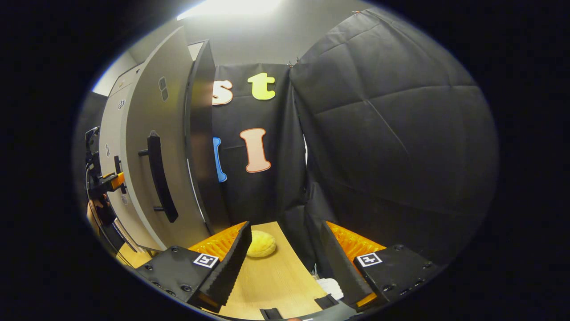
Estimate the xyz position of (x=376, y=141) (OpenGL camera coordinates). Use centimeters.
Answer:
(29.8, 8.5, -39.8)

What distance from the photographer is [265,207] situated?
95.6 centimetres

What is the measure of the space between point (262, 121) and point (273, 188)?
0.52 meters

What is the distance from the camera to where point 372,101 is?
0.37 metres

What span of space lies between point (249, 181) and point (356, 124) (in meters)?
0.73

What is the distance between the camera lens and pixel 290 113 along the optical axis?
0.94 meters

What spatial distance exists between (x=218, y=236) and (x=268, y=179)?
0.85 m

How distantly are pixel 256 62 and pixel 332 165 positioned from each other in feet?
3.59

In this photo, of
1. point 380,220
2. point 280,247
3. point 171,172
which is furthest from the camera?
point 280,247

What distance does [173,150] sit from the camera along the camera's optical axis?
0.859 ft

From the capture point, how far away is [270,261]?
501mm

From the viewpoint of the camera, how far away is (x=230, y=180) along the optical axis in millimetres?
864

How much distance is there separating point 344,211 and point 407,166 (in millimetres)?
445

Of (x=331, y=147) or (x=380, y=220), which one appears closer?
(x=380, y=220)

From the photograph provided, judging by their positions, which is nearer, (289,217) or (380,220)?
(380,220)

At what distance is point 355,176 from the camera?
533mm

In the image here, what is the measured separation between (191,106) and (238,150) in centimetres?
55.9

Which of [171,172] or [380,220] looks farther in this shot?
[380,220]

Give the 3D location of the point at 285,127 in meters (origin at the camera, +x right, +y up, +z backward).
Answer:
(-0.002, 0.283, -0.946)

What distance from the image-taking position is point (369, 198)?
1.533ft

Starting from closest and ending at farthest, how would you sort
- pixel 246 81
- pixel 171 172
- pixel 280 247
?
pixel 171 172 → pixel 280 247 → pixel 246 81

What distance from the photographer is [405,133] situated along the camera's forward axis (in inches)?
11.54

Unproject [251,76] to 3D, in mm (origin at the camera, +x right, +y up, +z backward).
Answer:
(-255, 743, -858)
